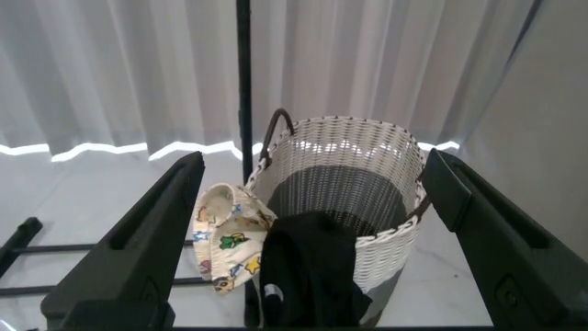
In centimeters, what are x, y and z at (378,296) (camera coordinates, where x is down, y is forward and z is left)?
(25.0, 56.3, -16.6)

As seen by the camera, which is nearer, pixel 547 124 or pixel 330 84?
pixel 547 124

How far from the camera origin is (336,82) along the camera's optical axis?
1.346 meters

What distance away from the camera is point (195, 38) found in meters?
1.177

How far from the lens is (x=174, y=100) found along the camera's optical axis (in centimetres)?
132.6

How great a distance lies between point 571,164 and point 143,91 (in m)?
1.628

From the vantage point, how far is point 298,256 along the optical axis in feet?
1.186

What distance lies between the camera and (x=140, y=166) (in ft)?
4.177

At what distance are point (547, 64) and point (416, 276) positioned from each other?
0.918 meters

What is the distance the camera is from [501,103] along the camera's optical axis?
1.237m

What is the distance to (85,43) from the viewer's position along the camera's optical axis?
1.163m

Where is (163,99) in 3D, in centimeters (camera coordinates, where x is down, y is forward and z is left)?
(-29.4, 131.7, 56.7)

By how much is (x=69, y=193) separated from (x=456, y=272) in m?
1.393

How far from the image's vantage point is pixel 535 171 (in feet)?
3.501

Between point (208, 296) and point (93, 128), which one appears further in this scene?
point (93, 128)

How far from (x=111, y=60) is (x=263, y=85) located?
24.74 inches

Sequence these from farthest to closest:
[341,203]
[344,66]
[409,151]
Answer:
[344,66] > [341,203] > [409,151]

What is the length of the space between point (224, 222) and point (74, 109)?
1.318 m

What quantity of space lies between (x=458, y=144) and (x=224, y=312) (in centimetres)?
138.2

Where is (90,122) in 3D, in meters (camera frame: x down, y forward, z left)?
(-0.199, 1.356, 0.927)

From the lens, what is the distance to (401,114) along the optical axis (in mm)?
1465

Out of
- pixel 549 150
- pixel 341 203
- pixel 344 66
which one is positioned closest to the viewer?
pixel 341 203

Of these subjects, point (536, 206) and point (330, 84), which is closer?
point (536, 206)
